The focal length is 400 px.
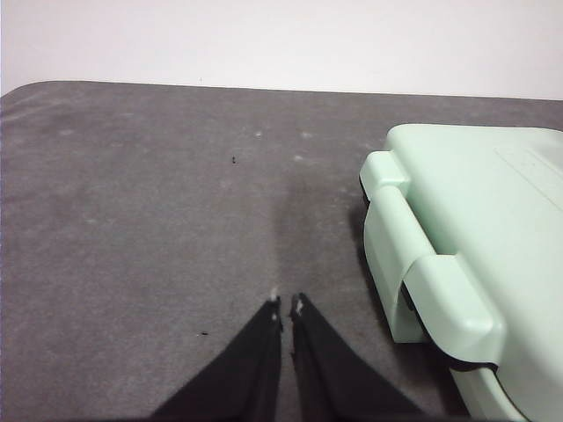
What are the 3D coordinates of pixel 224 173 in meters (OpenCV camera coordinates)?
(-0.068, -0.041, 0.427)

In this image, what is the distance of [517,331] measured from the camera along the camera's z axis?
0.165 meters

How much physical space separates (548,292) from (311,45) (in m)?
0.569

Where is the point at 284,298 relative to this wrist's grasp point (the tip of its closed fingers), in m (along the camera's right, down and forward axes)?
(-0.003, 0.032, 0.157)

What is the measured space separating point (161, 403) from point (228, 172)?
259mm

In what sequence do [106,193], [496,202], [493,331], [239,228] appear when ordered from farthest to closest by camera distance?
1. [106,193]
2. [239,228]
3. [496,202]
4. [493,331]

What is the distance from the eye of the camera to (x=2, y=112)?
526mm

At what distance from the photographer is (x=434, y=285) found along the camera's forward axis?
19.4cm

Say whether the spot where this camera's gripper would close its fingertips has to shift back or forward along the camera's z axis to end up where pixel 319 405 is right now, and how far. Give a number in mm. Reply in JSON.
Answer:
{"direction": "back", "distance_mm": 43}

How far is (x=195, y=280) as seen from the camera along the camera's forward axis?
0.949ft

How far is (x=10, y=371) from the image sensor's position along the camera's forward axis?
8.70 inches

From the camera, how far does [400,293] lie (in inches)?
8.89

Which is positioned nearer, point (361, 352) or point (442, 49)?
point (361, 352)

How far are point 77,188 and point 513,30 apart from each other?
27.39 inches

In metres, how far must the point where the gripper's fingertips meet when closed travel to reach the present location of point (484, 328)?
0.098

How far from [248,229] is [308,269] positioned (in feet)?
0.228

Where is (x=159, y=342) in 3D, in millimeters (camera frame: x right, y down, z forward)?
(-78, 80, 244)

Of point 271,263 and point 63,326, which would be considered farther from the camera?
point 271,263

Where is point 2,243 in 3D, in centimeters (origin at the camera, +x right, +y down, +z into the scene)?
(-22.2, 2.5, 31.1)

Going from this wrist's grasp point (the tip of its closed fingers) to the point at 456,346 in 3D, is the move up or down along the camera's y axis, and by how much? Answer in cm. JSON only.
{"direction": "down", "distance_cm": 3.0}

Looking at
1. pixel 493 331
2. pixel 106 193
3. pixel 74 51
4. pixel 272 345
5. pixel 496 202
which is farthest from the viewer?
pixel 74 51

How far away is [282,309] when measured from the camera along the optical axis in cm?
27.3

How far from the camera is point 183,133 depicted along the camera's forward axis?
1.666 ft

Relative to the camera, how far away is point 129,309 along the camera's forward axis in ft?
0.864

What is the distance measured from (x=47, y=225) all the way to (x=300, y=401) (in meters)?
0.253

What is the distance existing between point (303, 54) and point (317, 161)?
27.6cm

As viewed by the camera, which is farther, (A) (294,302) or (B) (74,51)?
(B) (74,51)
